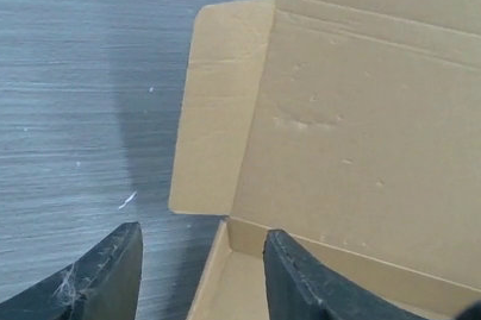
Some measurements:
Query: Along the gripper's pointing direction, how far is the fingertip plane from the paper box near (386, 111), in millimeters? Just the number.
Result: 145
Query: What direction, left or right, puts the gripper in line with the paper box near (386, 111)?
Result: right
